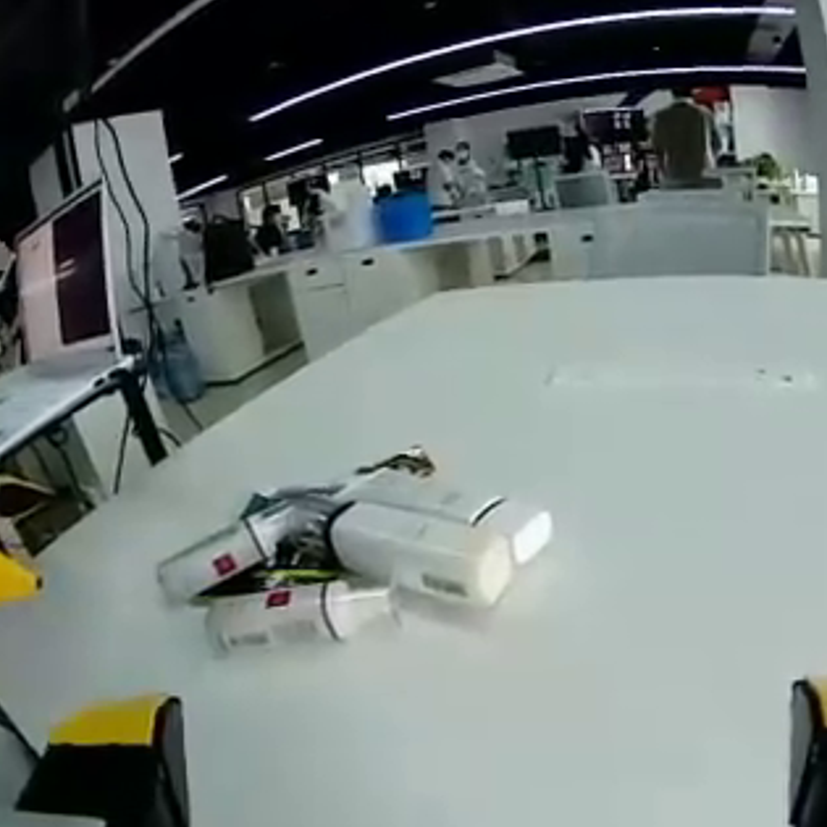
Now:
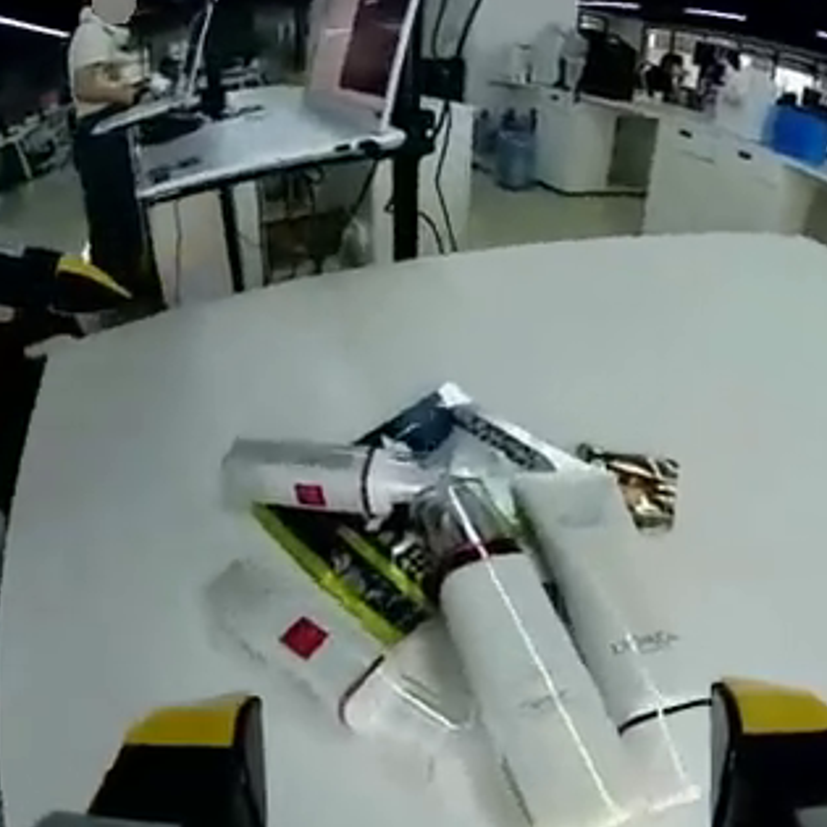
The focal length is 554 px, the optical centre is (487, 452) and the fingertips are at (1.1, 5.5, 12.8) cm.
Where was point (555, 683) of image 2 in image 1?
[420, 523]
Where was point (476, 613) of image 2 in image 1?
[358, 529]
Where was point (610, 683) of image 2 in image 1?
[450, 513]
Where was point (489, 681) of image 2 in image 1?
[388, 549]
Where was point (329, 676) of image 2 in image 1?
[306, 601]
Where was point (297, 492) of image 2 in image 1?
[216, 566]
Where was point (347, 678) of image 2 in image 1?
[316, 597]
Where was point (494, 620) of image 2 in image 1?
[369, 520]
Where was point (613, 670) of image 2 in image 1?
[448, 509]
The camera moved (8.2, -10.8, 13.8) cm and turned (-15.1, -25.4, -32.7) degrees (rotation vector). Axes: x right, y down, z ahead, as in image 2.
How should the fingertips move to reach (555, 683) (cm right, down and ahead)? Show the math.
Same point in image 1: (420, 523)
Lens distortion: small
With the camera's turn undone = (420, 523) rotated by (15.1, 25.4, 32.7) degrees = (673, 404)
Disparity in y = 404 - 683 = -279 px
Pixels from centre = 404 - 452 = -48 px
Depth = (focal length * move down - pixels from centre * move ahead) / disparity = (554 * (-10.8) - (-48) * 13.8) / (-279) = (-5983.2 - (-662.4)) / (-279) = -5320.8 / (-279) = 19.1 cm
Right of the camera: about 2.5 cm
Down from the camera: about 8.6 cm
From the fingertips = (right, down, depth) - fingertips = (2.5, 8.6, 19.1) - (1.1, 5.5, 12.8) = (1.4, 3.1, 6.3) cm
Between the fingers? no
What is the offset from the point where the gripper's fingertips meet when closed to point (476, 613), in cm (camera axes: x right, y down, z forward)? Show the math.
Same point in image 1: (358, 529)
Lens distortion: small
With the camera's turn undone = (358, 529) rotated by (15.1, 25.4, 32.7) degrees = (616, 375)
Disparity in y = 375 - 613 = -238 px
Pixels from centre = 375 - 452 = -77 px
Depth = (focal length * move down - pixels from centre * move ahead) / disparity = (554 * (-10.8) - (-77) * 13.8) / (-238) = (-5983.2 - (-1062.6)) / (-238) = -4920.6 / (-238) = 20.7 cm
Right of the camera: about -0.4 cm
Down from the camera: about 6.2 cm
From the fingertips = (right, down, depth) - fingertips = (-0.4, 6.2, 20.7) - (1.1, 5.5, 12.8) = (-1.5, 0.7, 7.9) cm
Between the fingers? no
